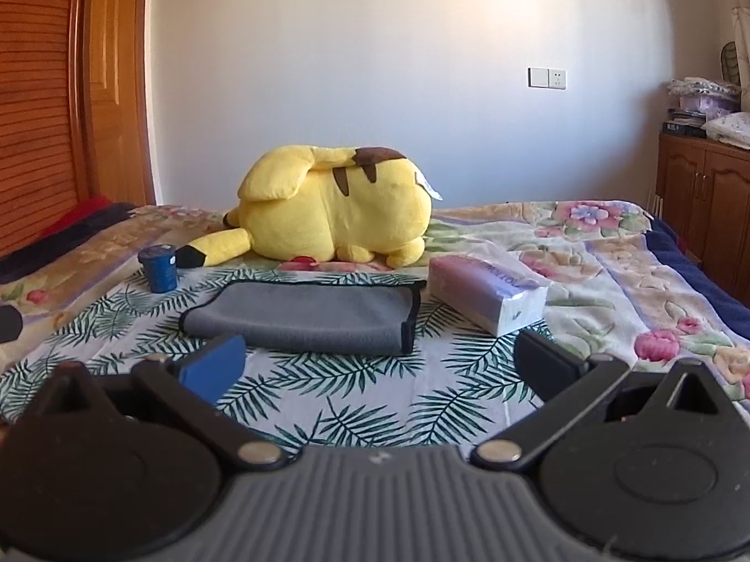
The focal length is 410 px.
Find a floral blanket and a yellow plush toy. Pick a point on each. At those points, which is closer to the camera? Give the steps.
Floral blanket: pixel (613, 299), depth ≈ 55.7 cm
Yellow plush toy: pixel (319, 203), depth ≈ 74.0 cm
Compare the depths: 55.7 < 74.0
Closer to the camera: floral blanket
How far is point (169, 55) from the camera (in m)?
1.66
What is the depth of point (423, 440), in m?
0.31
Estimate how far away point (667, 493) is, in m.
0.04
